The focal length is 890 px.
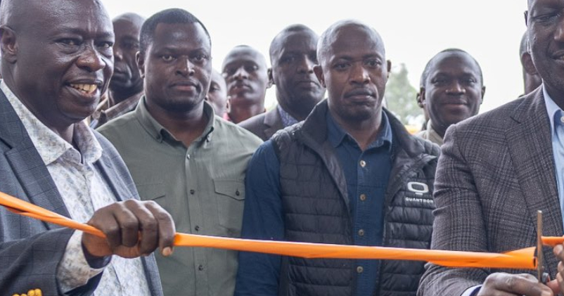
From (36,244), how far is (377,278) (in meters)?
2.21

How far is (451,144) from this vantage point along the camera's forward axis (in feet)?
11.5

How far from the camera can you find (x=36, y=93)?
355 cm

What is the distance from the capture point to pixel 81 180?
3532 millimetres

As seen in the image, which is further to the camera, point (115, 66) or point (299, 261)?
point (115, 66)

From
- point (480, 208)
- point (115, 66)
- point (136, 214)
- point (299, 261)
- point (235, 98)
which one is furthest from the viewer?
point (235, 98)

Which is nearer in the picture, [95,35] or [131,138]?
[95,35]

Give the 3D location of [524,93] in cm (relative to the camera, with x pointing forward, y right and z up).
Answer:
(675, 187, 42)

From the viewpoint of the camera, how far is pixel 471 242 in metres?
3.28

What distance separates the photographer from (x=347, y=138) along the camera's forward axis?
5054 millimetres

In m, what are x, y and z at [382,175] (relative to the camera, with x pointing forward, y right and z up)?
(4.91, 0.56, -0.15)

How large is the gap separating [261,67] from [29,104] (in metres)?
4.69

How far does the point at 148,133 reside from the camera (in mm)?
5099

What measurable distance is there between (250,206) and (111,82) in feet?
6.79

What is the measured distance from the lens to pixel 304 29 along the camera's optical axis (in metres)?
6.79

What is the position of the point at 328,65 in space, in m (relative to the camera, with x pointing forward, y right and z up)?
(5.47, 0.29, 0.51)

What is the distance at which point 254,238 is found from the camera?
15.3 ft

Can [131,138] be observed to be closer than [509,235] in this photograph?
No

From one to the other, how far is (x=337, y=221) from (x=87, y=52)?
5.69 feet

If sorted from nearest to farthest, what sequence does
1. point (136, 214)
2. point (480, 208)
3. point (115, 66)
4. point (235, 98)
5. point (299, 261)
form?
point (136, 214), point (480, 208), point (299, 261), point (115, 66), point (235, 98)

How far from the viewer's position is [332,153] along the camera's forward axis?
4.92m

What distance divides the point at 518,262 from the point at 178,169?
252cm

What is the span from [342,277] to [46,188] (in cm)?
186
